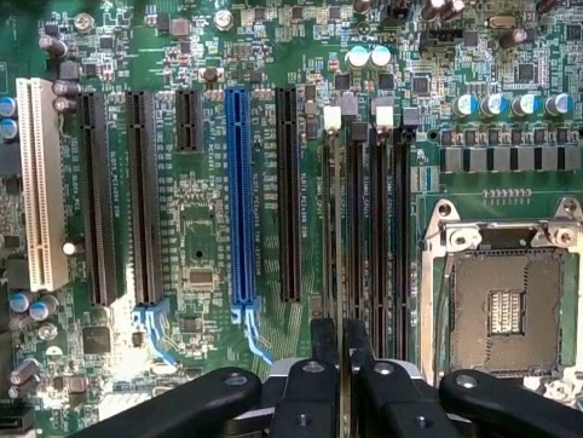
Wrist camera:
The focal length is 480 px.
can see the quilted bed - 0
white slot clip pixel - (332, 117)
farther target (point (329, 139), point (336, 369)) - point (329, 139)
distance camera to the processor socket near (507, 305) - 21.2 centimeters
